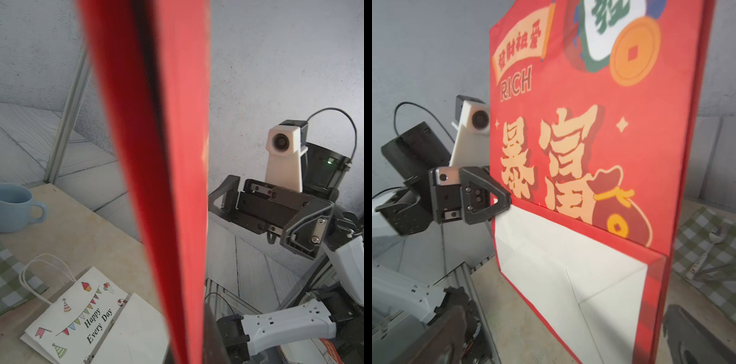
Left of the end effector or right of it, where's the red paper bag at (594,151)?
Right
Along the gripper's pointing direction, would the red paper bag at (594,151) lie beyond a 8 cm advance? Yes or no?
No
